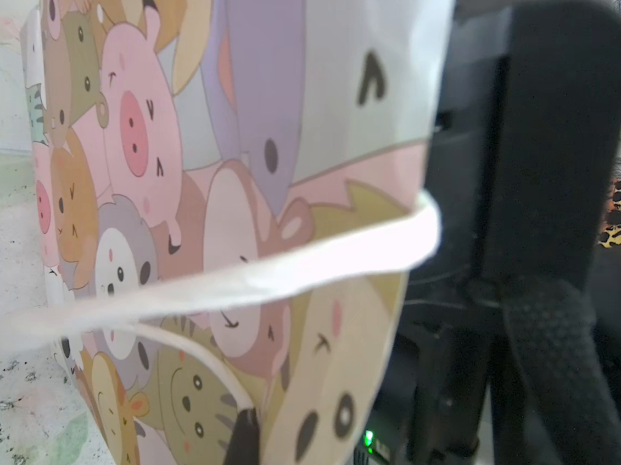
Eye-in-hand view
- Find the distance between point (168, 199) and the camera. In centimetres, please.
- Approximately 12 cm.
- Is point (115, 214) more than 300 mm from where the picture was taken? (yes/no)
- No.
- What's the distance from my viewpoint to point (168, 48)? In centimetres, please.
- It's roughly 10 cm from the lens.
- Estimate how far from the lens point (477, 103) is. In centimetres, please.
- Looks like 6 cm.
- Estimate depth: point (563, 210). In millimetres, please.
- I'd say 70 mm.
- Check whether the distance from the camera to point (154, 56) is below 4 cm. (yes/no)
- No.
